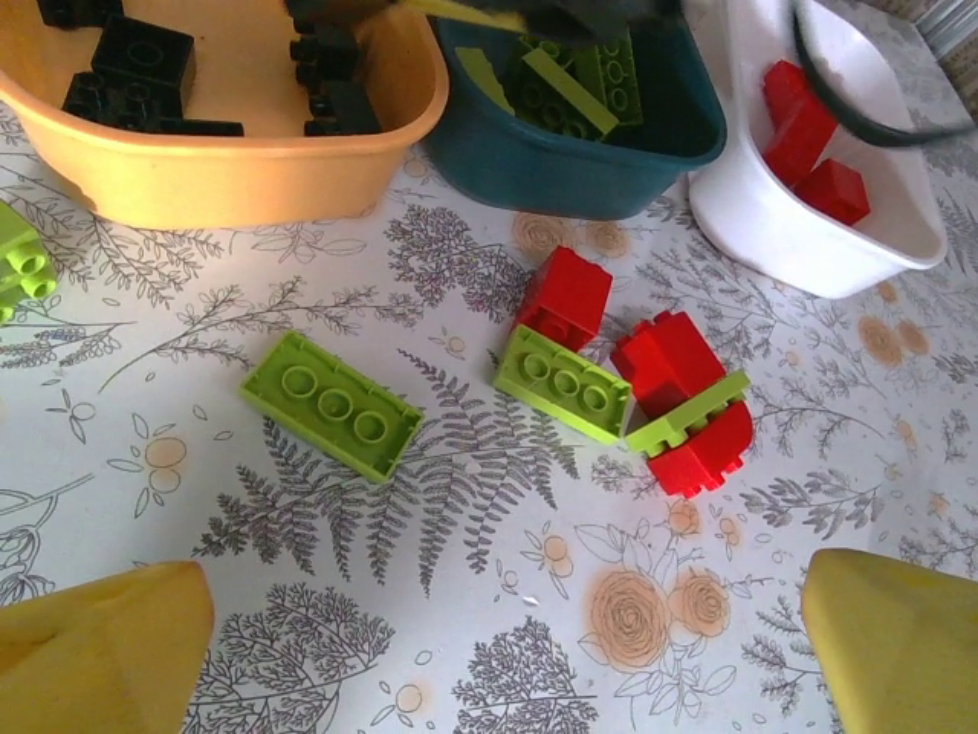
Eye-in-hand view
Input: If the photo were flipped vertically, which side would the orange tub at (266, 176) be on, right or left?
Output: left
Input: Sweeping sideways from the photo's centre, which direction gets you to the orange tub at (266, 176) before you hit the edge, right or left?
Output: left
